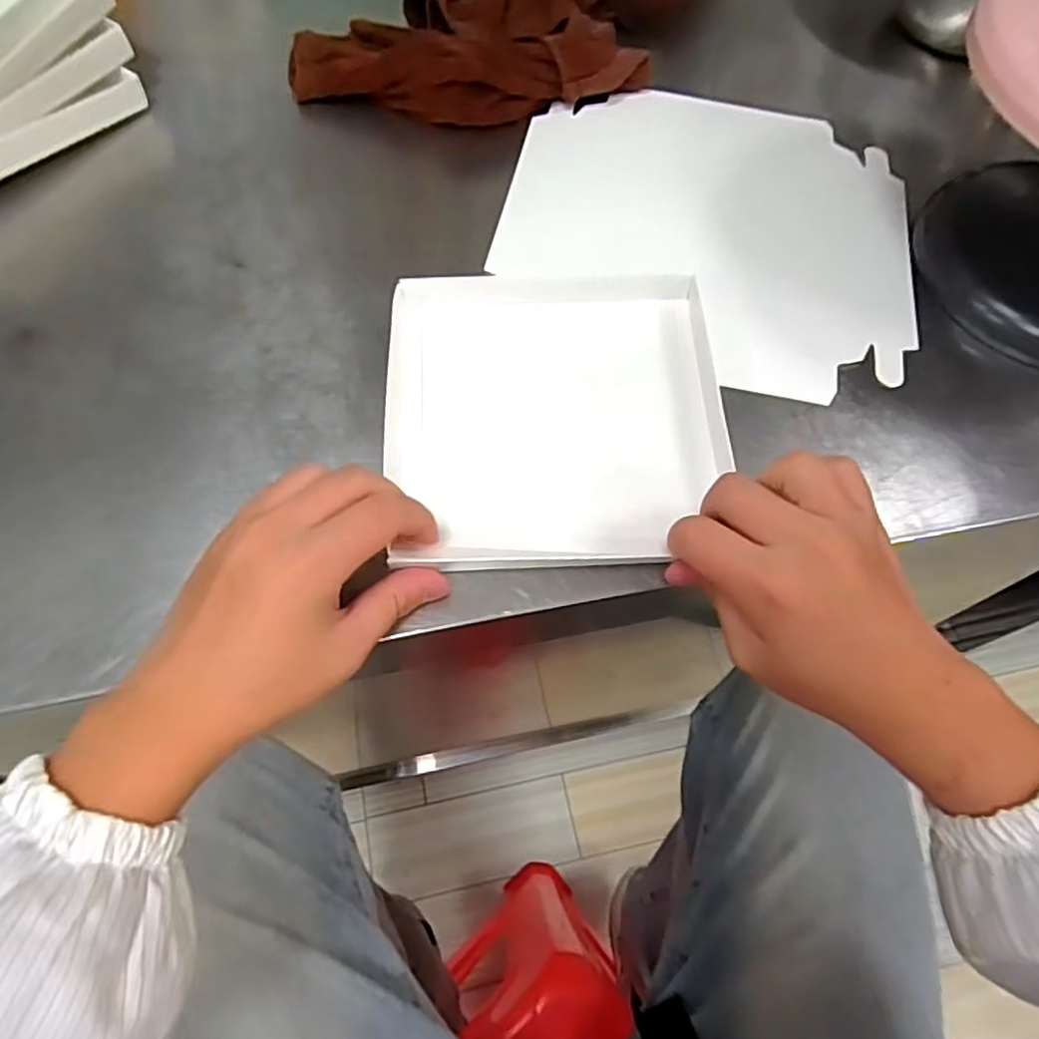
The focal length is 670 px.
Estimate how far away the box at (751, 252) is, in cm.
45.2
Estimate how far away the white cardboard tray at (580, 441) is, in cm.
37.5
